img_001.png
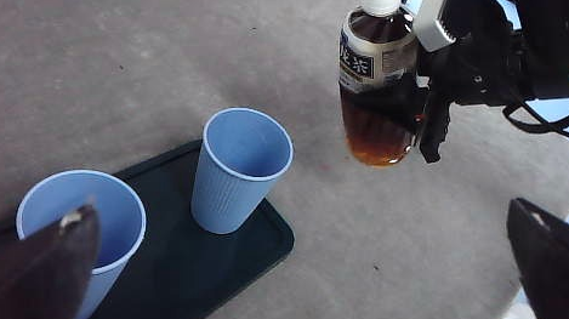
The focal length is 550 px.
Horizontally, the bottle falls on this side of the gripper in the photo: right
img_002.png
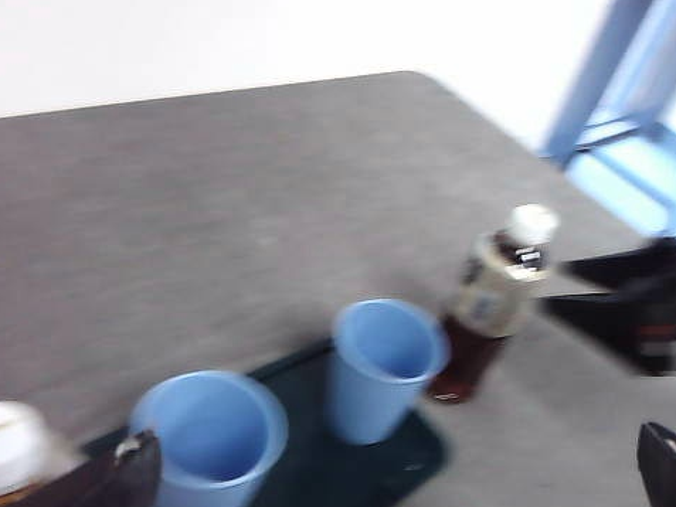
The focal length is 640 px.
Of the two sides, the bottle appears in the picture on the right.
